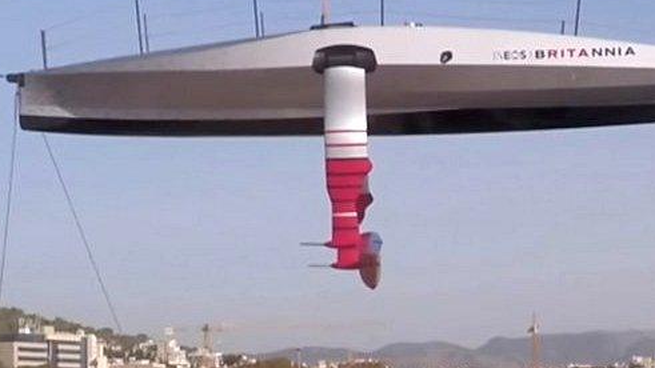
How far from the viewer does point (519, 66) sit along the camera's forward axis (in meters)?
21.6

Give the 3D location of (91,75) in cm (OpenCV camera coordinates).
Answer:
(-287, -132, 2226)

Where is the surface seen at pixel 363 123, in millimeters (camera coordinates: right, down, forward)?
(401, -676, 20225)

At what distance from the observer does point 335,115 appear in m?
20.2

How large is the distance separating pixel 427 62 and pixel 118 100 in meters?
4.19

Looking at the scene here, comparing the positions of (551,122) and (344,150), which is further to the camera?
(551,122)

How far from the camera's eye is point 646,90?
72.6 ft

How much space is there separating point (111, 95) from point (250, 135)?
2285mm

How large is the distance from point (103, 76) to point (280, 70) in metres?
2.50

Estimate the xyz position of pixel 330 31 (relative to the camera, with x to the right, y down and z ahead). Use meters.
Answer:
(0.03, -1.74, 20.69)

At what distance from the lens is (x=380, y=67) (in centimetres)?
2082

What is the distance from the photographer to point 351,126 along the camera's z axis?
2006cm

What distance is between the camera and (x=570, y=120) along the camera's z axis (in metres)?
23.6

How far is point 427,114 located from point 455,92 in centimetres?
102

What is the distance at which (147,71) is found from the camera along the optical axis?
72.0 ft

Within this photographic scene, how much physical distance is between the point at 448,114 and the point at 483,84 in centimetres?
138

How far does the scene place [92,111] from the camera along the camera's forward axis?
2298 cm

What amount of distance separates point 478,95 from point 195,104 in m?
3.62

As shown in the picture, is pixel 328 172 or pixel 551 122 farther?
pixel 551 122

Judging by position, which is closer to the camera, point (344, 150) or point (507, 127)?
point (344, 150)

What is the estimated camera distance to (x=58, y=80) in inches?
881
